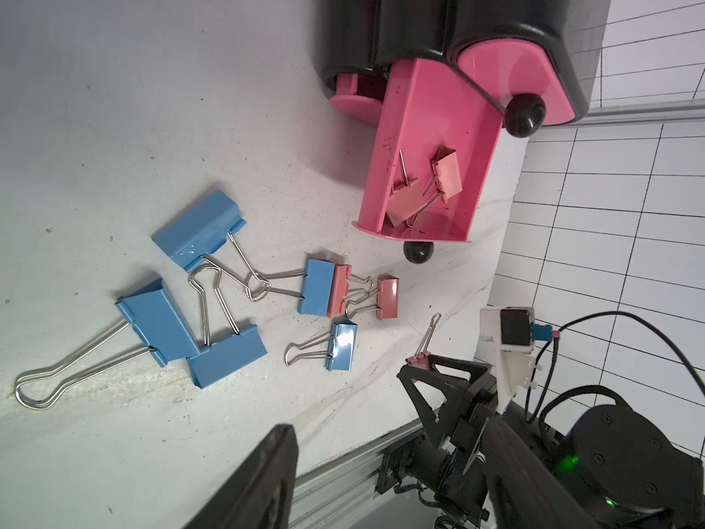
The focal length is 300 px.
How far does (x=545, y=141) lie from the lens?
2.520 ft

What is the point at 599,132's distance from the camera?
0.683 metres

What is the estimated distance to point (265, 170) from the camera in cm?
24.4

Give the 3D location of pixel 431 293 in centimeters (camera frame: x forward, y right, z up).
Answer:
(50.6, 14.0, -4.7)

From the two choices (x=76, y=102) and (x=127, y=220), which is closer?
(x=76, y=102)

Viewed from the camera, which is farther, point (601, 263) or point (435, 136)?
point (601, 263)

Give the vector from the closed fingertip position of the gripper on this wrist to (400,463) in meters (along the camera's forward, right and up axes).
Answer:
(0.401, 0.075, -0.265)

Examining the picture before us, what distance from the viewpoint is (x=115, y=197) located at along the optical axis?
0.184 m

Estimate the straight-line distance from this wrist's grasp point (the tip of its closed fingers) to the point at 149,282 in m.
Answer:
0.181

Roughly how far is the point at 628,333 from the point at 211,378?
80.7cm

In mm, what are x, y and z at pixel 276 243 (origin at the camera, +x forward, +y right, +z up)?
(266, -64, 17)

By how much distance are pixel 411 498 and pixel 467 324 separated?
363 millimetres

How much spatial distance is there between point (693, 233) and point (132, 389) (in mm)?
921

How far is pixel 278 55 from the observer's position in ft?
0.765

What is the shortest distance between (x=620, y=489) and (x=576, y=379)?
0.587 metres

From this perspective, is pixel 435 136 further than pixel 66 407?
Yes

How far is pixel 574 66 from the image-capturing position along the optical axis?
0.177 metres

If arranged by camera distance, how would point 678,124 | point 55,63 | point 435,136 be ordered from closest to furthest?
1. point 55,63
2. point 435,136
3. point 678,124

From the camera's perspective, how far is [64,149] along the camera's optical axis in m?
0.166

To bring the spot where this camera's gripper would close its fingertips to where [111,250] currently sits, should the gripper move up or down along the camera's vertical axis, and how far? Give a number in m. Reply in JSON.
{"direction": "up", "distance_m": 0.058}

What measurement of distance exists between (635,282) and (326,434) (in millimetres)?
716

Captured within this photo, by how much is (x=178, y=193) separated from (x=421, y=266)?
344 mm

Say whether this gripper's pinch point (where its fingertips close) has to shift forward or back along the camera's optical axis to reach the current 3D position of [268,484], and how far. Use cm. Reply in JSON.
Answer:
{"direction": "back", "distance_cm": 1.8}

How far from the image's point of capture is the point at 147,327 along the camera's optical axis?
201 mm

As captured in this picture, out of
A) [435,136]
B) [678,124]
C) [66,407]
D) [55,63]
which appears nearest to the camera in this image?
[55,63]

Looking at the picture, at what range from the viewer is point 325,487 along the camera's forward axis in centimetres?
39.1

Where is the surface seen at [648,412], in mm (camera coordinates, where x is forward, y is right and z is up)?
(562, 619, -290)
